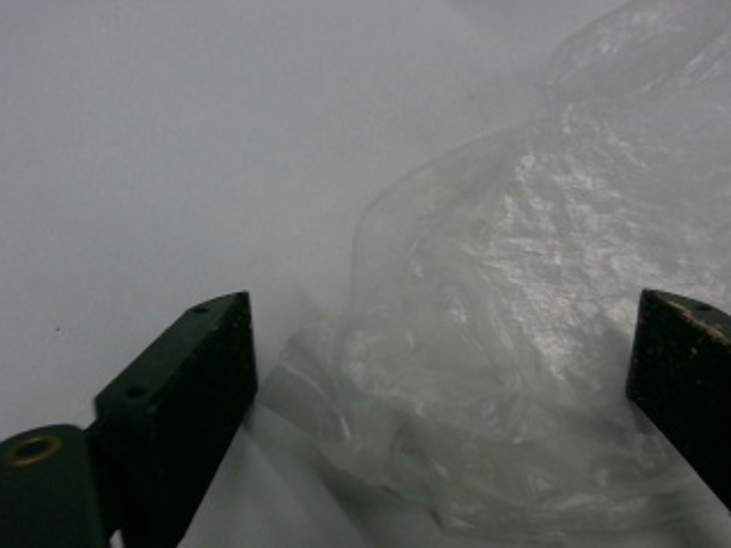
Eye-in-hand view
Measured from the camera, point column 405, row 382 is 9 cm away.
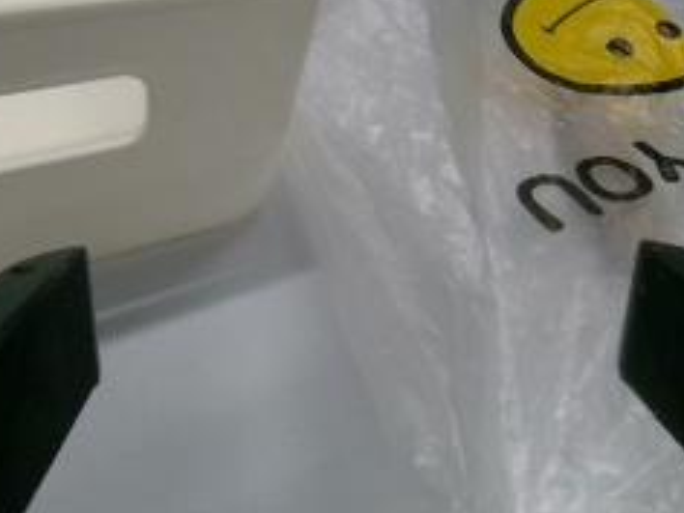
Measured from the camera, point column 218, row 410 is 18 cm away.
